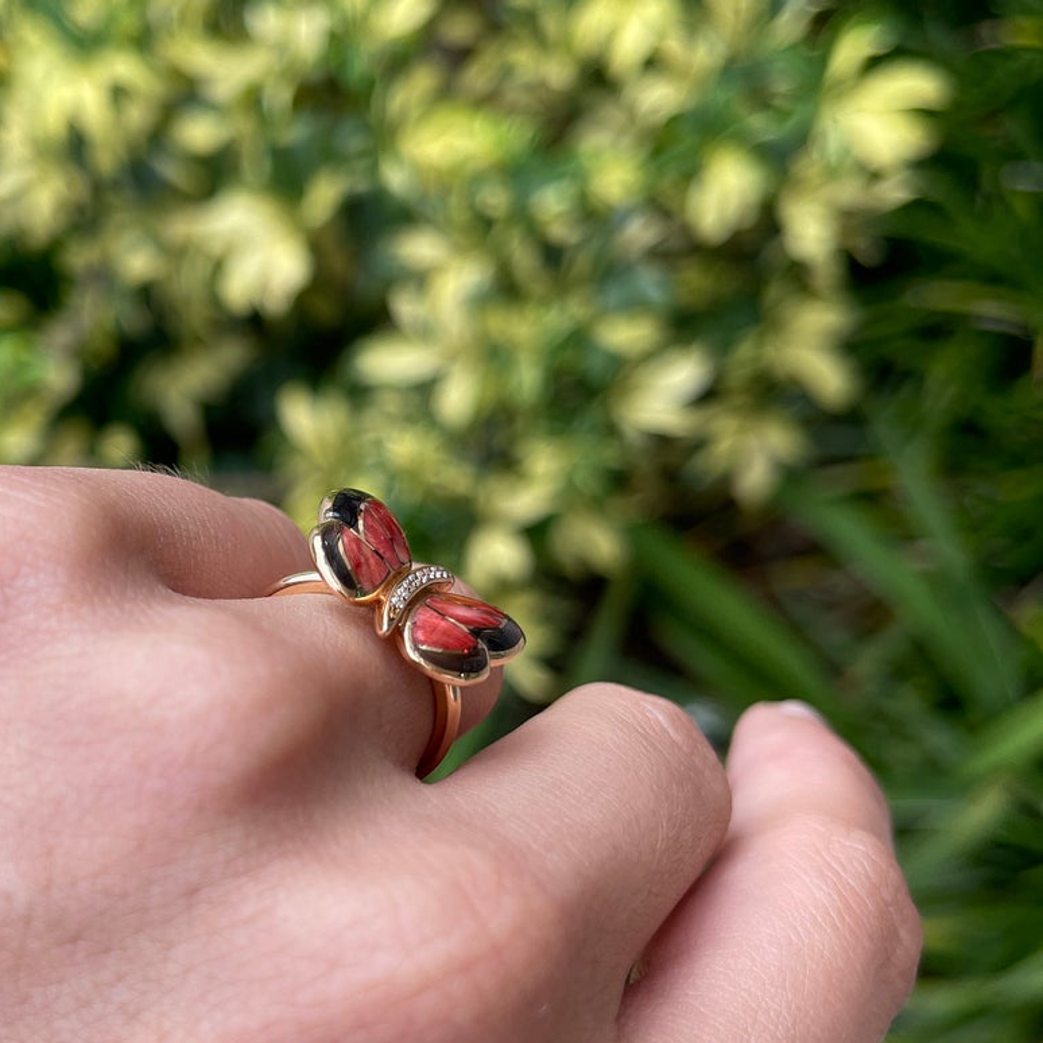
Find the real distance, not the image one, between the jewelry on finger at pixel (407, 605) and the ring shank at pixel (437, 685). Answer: approx. 7 mm
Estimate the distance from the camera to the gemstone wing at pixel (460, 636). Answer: approx. 149 mm
